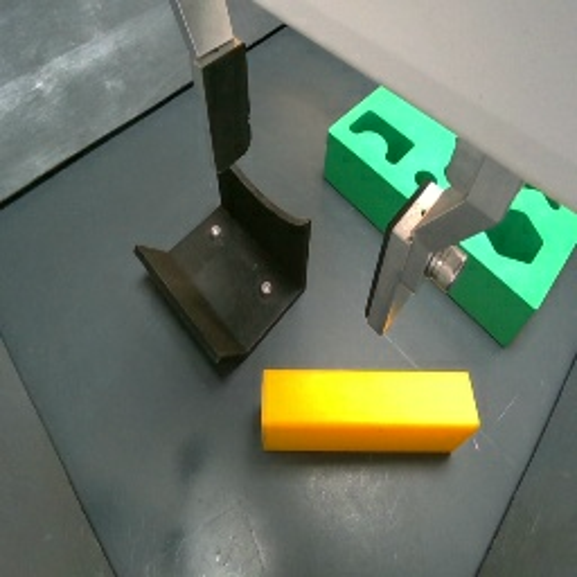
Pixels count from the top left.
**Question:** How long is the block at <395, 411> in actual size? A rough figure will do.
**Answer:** It's 15 cm long.

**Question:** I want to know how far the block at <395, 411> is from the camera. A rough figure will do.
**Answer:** Roughly 24 cm.

